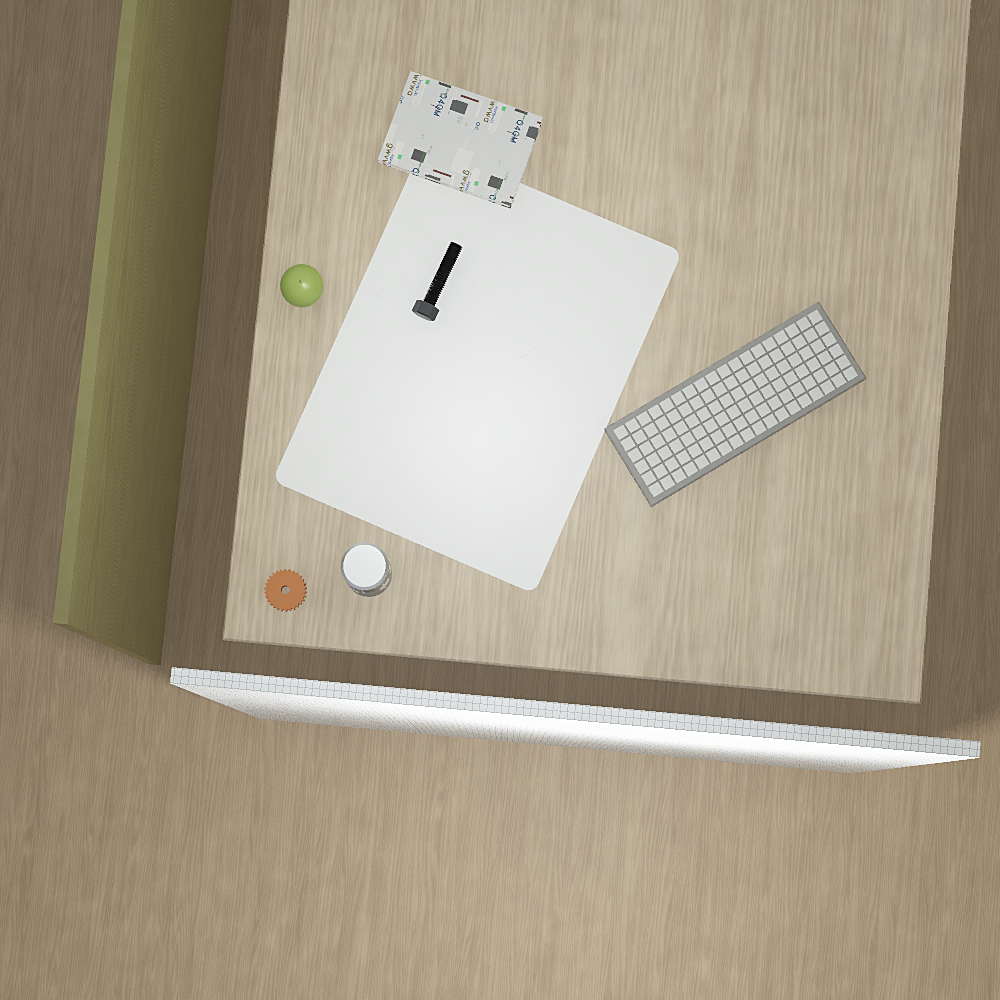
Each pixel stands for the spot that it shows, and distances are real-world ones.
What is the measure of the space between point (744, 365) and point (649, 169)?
318 millimetres

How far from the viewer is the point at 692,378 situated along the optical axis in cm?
373.3

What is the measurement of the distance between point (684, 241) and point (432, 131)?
395 mm

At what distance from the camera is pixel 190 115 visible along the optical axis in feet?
13.87

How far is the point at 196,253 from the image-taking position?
4447 millimetres

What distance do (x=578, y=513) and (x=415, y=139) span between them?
58.7cm

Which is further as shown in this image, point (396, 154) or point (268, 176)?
point (268, 176)

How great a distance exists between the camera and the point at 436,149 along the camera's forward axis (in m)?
3.77

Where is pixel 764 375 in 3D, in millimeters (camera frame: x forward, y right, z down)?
(3733, 376, -177)

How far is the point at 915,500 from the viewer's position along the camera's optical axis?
3.73 m

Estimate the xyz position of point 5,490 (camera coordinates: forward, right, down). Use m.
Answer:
(4.504, -0.848, -0.016)

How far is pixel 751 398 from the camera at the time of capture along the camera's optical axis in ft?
12.22

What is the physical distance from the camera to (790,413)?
372.3 cm

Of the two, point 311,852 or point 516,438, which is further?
point 311,852

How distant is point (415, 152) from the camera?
12.364 ft

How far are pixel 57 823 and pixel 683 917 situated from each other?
106.8cm
